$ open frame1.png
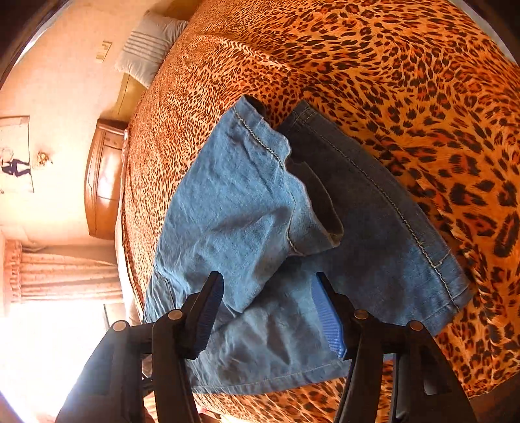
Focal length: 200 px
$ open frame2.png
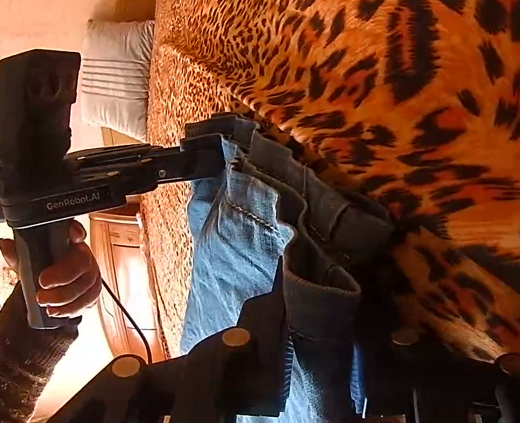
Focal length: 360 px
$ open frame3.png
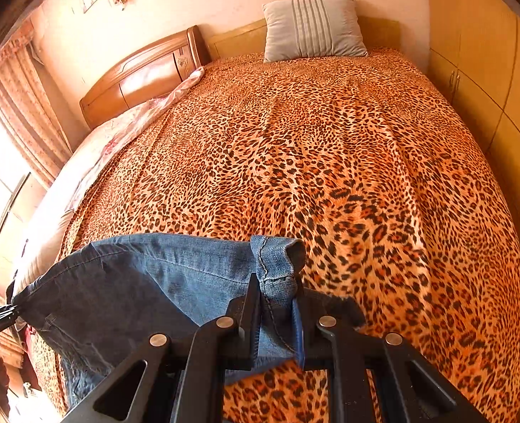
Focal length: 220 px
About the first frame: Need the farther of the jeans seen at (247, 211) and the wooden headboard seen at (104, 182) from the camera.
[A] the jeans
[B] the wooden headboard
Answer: [B] the wooden headboard
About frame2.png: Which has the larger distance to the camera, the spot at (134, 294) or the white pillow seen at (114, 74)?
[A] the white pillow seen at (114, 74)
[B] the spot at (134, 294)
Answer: [B] the spot at (134, 294)
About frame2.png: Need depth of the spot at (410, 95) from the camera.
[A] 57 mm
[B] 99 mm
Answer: [B] 99 mm
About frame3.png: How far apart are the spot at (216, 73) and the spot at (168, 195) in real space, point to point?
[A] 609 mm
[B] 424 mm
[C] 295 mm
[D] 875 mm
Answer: [D] 875 mm
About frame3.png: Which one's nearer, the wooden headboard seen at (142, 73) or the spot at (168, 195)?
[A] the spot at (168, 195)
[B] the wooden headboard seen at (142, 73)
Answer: [A] the spot at (168, 195)
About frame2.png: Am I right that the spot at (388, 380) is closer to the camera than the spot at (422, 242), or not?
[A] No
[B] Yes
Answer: [B] Yes
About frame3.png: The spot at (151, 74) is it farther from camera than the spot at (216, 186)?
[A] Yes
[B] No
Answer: [A] Yes
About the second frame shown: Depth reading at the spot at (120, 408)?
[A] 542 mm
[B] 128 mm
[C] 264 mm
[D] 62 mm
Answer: [D] 62 mm
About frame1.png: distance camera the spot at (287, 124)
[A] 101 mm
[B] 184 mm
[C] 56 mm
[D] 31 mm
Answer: [B] 184 mm
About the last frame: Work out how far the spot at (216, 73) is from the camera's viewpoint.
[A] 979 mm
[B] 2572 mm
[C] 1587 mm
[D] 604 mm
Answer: [A] 979 mm
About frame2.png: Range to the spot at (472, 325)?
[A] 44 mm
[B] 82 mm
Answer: [B] 82 mm
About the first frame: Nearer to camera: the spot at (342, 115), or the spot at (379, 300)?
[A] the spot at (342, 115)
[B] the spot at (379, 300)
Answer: [B] the spot at (379, 300)
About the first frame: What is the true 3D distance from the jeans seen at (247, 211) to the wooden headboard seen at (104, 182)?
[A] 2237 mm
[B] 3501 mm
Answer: [A] 2237 mm
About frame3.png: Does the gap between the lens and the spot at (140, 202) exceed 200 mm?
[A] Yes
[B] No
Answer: [A] Yes
